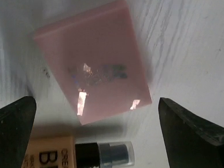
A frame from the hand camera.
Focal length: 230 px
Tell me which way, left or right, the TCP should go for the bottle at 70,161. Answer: left
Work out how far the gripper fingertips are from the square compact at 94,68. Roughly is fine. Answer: 1 inch
